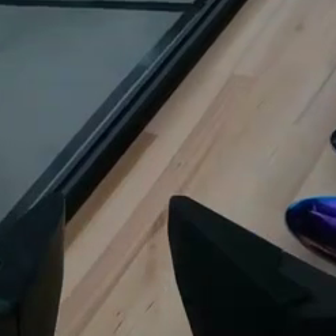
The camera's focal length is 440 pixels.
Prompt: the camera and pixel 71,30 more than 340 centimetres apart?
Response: No.

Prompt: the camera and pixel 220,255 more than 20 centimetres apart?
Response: No.

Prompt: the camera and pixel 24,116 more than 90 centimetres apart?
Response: Yes.

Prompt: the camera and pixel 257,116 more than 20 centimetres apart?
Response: Yes.

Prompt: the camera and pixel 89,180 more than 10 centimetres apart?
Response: Yes.

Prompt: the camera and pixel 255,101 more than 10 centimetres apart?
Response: Yes.

